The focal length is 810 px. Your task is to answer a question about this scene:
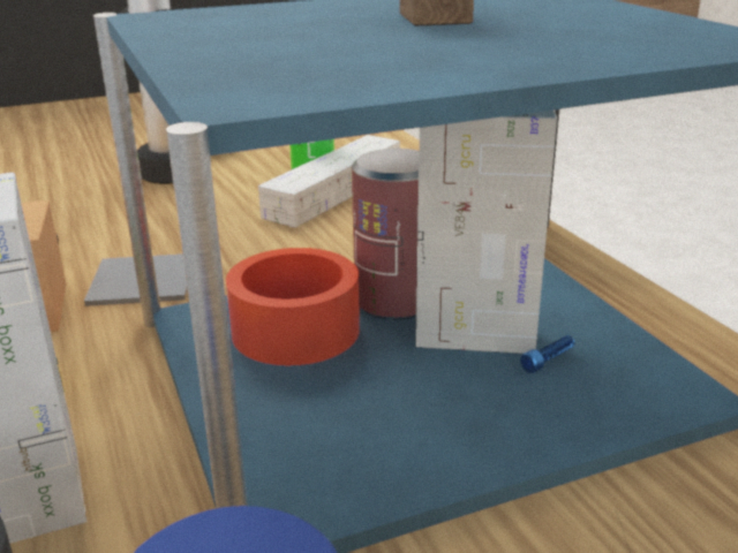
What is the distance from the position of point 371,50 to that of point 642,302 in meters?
0.366

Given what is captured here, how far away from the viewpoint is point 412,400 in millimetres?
539

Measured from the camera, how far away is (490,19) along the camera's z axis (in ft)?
1.698

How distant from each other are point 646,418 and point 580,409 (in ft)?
0.135

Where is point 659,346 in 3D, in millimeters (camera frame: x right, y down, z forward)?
(214, 52, 595)

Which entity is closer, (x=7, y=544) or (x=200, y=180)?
(x=200, y=180)

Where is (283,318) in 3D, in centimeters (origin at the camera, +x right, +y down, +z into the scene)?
(-6.0, 2.9, 56.2)

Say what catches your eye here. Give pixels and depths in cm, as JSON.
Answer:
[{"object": "tile", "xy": [122, 281], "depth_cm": 71.7}, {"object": "box", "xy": [483, 232], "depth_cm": 55.0}, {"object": "bolt", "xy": [544, 354], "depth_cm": 56.8}, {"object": "can", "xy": [386, 232], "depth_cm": 59.8}]

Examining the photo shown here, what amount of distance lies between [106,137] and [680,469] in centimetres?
89.7

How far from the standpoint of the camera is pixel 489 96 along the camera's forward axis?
1.152 feet

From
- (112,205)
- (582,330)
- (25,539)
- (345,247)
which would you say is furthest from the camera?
(112,205)

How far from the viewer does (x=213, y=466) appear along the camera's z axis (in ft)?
1.226

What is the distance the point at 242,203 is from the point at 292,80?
531 mm

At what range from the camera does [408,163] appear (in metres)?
0.600

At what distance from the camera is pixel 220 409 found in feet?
1.173

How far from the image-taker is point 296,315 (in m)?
0.561

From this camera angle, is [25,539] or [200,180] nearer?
[200,180]

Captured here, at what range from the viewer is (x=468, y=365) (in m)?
0.576
